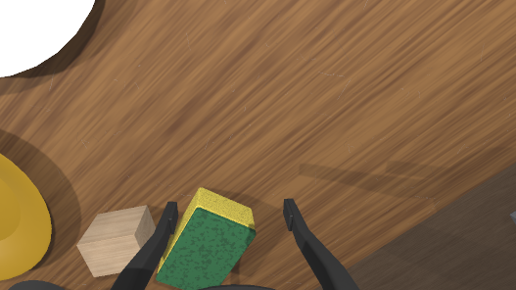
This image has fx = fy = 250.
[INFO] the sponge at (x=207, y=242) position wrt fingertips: 2.2cm to the left; 8.2cm down; 5.0cm forward
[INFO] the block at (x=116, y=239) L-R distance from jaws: 10.8cm to the left
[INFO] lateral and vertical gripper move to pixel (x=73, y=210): 17.2cm to the left; 7.0cm down
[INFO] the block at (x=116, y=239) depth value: 23.7cm
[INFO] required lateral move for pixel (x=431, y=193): right
